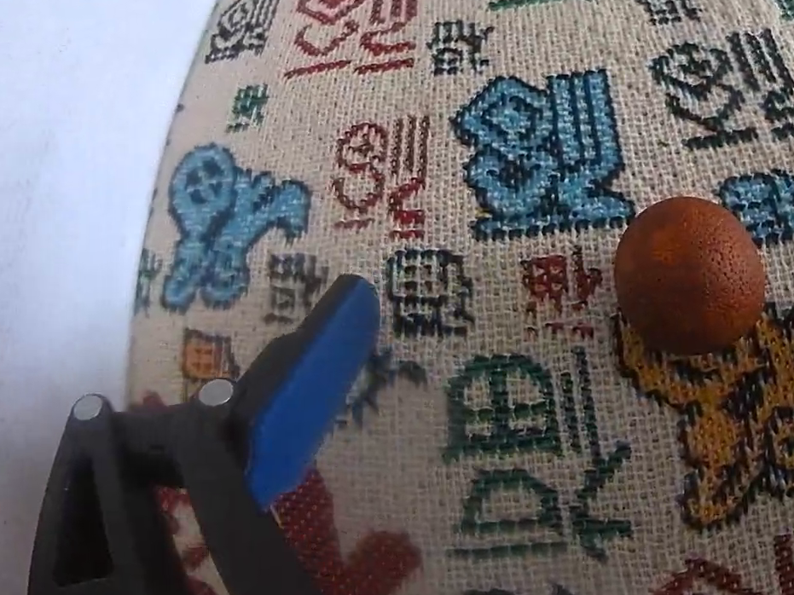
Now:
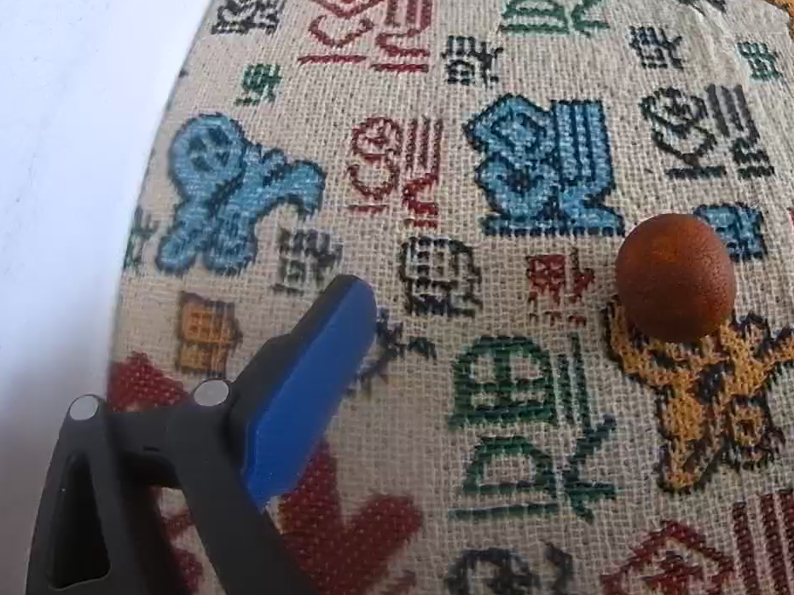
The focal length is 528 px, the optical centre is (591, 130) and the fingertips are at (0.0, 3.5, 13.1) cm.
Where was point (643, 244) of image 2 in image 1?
[640, 243]
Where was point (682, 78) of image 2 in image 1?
[699, 30]
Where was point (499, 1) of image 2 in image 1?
out of view
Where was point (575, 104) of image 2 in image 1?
[574, 77]
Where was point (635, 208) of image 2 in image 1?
[649, 190]
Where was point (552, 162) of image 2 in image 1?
[549, 147]
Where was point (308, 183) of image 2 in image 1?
[295, 204]
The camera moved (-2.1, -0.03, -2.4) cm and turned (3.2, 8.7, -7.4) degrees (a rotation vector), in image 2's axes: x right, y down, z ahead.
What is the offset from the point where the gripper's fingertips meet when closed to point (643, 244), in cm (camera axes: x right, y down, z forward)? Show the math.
In image 1: (640, 243)
Lens distortion: small
Without the rotation = (640, 243) rotated by (-3.2, -8.7, 7.4) degrees = (543, 274)
Shift in x = 543 − 643 = -100 px
Pixels from centre = 543 − 591 = -48 px
Depth = (focal length × move right − pixels from centre × move ahead) / shift = (528 × (-2.1) − (-48) × (-2.4)) / (-100) = (-1108.8 − 115.2) / (-100) = -1224 / (-100) = 12.2 cm
Right of the camera = (x − centre x) × depth / focal length = (643 − 591) × 12.2 / 528 = 1.2 cm
Down from the camera = (y − centre y) × depth / focal length = (244 − 130) × 12.2 / 528 = 2.6 cm
From the fingertips = (right, down, depth) − fingertips = (1.2, 2.6, 12.2) − (0.0, 3.5, 13.1) = (1.2, -0.9, -0.9) cm
Between the fingers? yes
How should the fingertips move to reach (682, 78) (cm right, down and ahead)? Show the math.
In image 1: (699, 30)
Lens distortion: small
Without the rotation = (699, 30) rotated by (-3.2, -8.7, 7.4) degrees = (627, 71)
Shift in x = 627 − 682 = -55 px
Pixels from centre = 627 − 591 = 36 px
Depth = (focal length × move right − pixels from centre × move ahead) / shift = (528 × (-2.1) − 36 × (-2.4)) / (-55) = (-1108.8 − (-86.4)) / (-55) = -1022.4 / (-55) = 18.6 cm
Right of the camera = (x − centre x) × depth / focal length = (682 − 591) × 18.6 / 528 = 3.2 cm
Down from the camera = (y − centre y) × depth / focal length = (78 − 130) × 18.6 / 528 = -1.8 cm
From the fingertips = (right, down, depth) − fingertips = (3.2, -1.8, 18.6) − (0.0, 3.5, 13.1) = (3.2, -5.3, 5.5) cm
Between the fingers? no
